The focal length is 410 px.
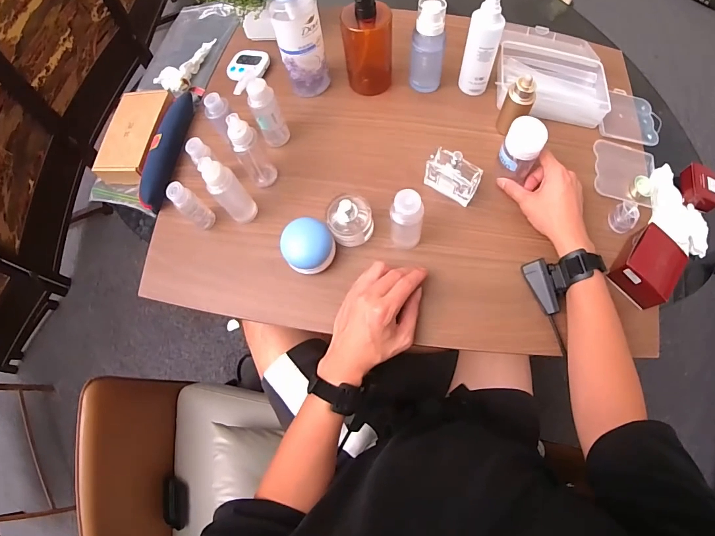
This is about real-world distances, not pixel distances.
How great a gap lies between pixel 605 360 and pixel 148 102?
0.774m

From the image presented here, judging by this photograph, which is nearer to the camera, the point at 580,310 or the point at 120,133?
the point at 580,310

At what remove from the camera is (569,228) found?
0.431m

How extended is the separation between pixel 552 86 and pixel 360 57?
0.300m

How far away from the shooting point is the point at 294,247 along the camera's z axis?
481 mm

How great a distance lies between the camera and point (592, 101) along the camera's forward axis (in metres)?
0.506

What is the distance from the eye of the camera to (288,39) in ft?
1.554

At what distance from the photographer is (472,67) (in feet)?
1.679

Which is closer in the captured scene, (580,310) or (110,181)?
(580,310)

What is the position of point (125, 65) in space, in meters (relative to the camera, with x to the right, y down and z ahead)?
(-1.024, -0.814, 1.366)

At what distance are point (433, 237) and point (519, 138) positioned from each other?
6.51 inches

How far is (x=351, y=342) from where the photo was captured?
0.447 m

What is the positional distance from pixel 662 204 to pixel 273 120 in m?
0.593

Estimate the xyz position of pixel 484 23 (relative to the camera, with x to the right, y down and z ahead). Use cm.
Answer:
(15.4, -31.4, 43.5)

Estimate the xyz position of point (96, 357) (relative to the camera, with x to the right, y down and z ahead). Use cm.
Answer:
(-92.1, 32.0, 118.2)

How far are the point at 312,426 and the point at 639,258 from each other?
0.440 metres

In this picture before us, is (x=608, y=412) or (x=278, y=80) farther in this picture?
(x=278, y=80)

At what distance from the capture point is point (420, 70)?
0.531 metres

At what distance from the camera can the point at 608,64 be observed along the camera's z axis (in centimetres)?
56.9

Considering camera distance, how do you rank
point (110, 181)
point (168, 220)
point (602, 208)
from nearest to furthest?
1. point (602, 208)
2. point (168, 220)
3. point (110, 181)

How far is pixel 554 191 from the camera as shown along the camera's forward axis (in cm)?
44.5

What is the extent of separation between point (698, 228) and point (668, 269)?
0.182 m

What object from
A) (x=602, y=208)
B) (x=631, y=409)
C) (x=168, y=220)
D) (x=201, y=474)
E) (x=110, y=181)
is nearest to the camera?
(x=631, y=409)
